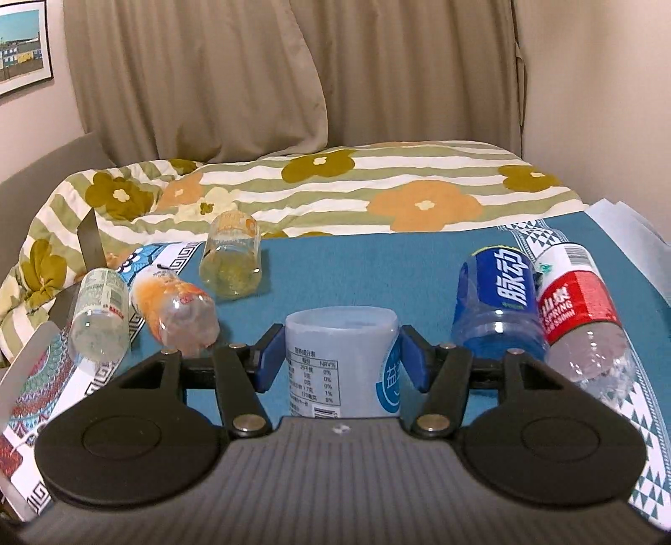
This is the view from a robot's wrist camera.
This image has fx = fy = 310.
The distance from the camera to the point at [279, 83] is 115.6 cm.
The segment joining the point at [342, 278] and the point at [113, 284] has a length of 23.7 cm.
The direct distance between the point at [451, 155] and the point at [607, 275] works out to 86.7 cm.
